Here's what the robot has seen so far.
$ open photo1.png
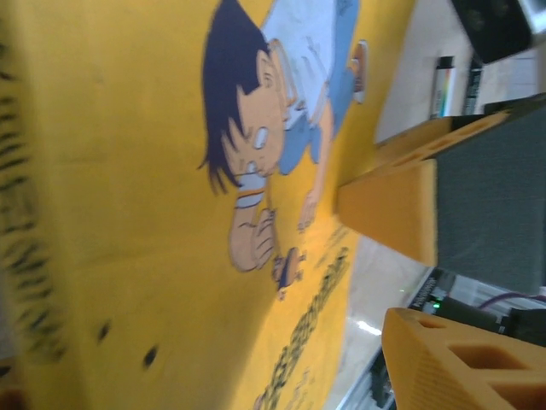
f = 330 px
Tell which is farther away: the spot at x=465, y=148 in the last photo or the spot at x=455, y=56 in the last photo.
the spot at x=455, y=56 in the last photo
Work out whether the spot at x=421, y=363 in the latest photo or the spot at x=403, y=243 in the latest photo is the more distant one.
the spot at x=403, y=243 in the latest photo
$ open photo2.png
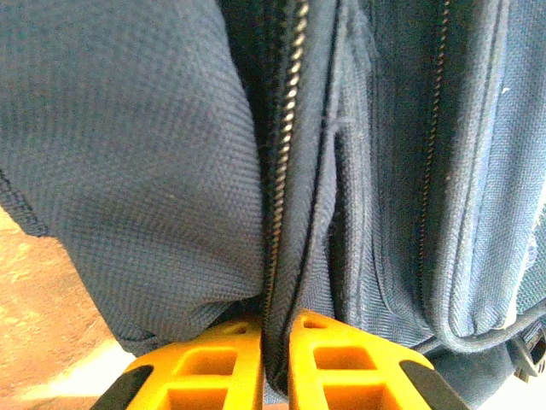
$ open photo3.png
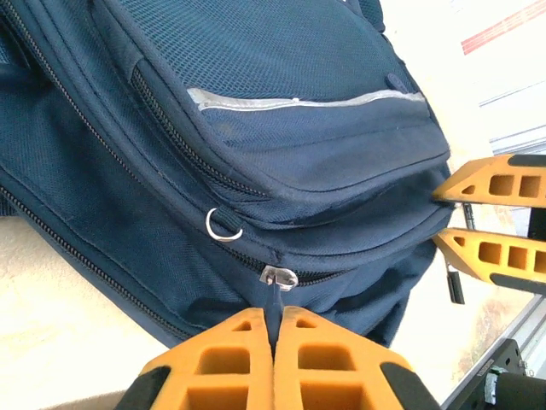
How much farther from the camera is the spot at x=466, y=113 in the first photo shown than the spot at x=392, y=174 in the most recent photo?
5.4 in
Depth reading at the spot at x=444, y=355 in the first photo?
2.6 in
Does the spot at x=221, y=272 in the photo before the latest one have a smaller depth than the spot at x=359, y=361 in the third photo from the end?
yes
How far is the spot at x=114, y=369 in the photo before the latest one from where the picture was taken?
3.7 in
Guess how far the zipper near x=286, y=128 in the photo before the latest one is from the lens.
2.3 in
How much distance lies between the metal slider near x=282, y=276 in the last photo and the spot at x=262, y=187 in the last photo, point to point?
1.2 in
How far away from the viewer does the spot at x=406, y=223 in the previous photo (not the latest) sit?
3.7 in
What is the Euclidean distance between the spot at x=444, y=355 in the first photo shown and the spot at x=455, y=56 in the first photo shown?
9.8 in
